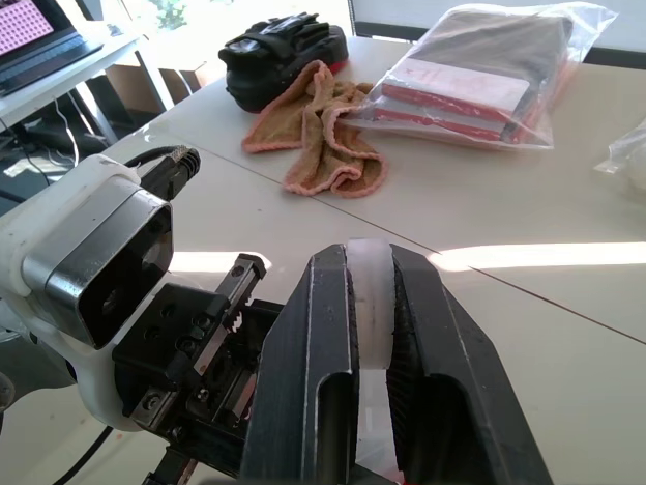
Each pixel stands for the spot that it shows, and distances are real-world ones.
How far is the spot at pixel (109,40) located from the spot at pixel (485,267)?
59.3 in
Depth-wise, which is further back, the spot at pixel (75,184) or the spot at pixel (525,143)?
the spot at pixel (525,143)
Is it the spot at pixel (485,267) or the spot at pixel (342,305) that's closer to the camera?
the spot at pixel (342,305)
